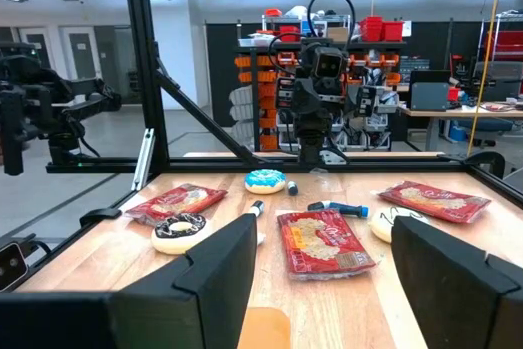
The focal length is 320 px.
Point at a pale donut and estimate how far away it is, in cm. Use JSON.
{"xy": [180, 233], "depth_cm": 44.2}
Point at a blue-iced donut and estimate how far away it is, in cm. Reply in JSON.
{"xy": [264, 180], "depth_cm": 64.0}
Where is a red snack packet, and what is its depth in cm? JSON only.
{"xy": [326, 255], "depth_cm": 40.7}
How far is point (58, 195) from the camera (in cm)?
282.5
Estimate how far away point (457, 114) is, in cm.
212.4
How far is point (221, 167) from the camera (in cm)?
76.5
